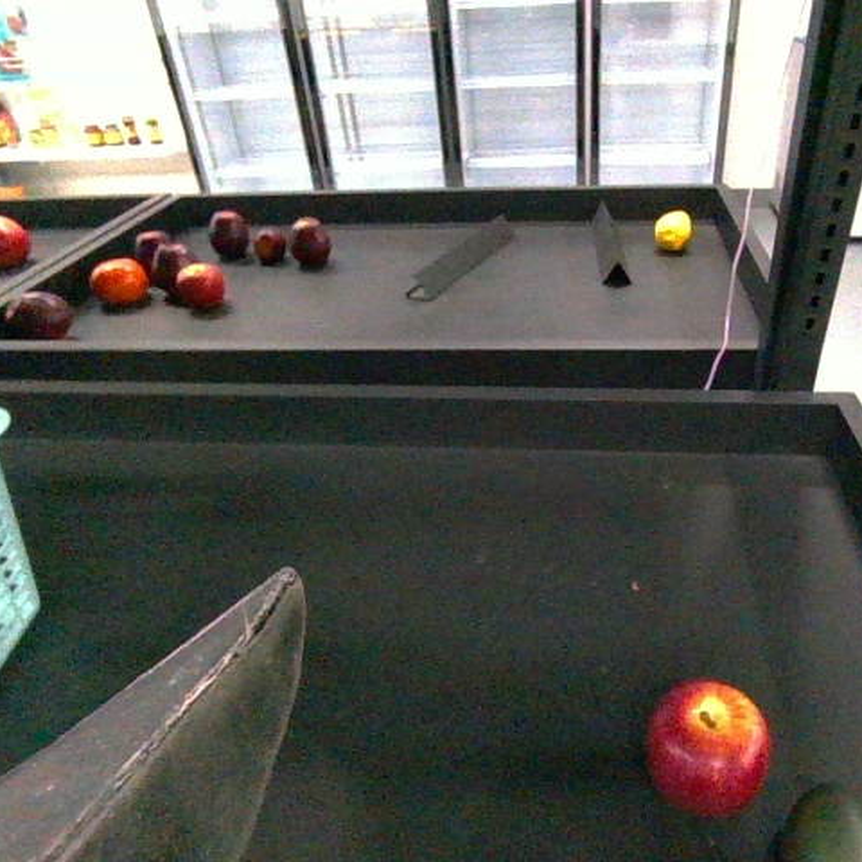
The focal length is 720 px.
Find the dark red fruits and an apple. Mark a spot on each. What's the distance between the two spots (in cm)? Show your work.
Dark red fruits: pixel (200, 284), depth ≈ 116.6 cm
Apple: pixel (708, 746), depth ≈ 44.1 cm
Gap in the image plane ≈ 79.6 cm
Depth gap = 116.6 − 44.1 = 72.5 cm
Straight-line distance = √(gap in the image plane² + depth gap²) = √(79.6² + 72.5²) = 107.7 cm
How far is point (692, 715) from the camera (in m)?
0.458
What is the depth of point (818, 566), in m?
0.666
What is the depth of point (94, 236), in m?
1.314
